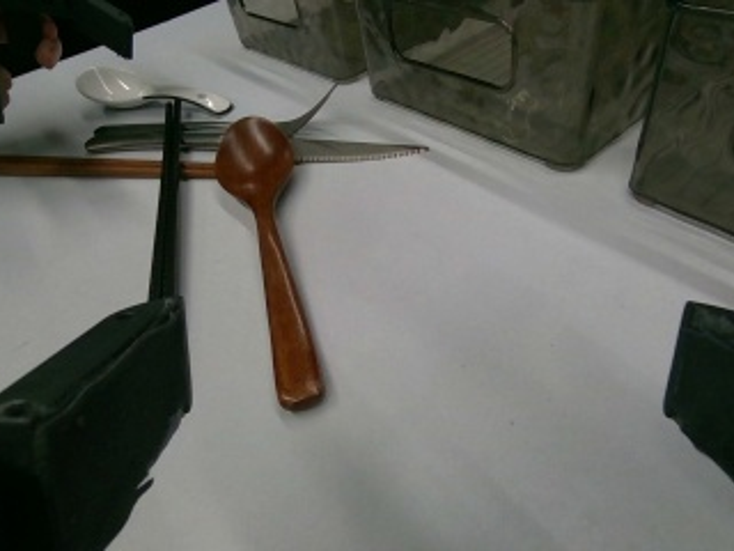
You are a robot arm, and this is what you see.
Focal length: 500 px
Say the depth of the surface at (384, 455). Use centimeters. Roughly 15 centimeters.
Tell me the distance between the camera and the surface at (384, 304). Use centimeters. Roughly 19 centimeters.
In this picture, how far from the camera is the surface at (356, 306) (centimeters)? Roughly 19 centimeters.
Check whether the distance from the camera to the surface at (547, 212) exceeds 16 centimeters. Yes or no? Yes.
Could you estimate how far the surface at (207, 111) is from the camera (centimeters)? Roughly 34 centimeters.
Is it the case that the surface at (485, 453) is closer to the camera than the surface at (120, 79)? Yes or no? Yes.
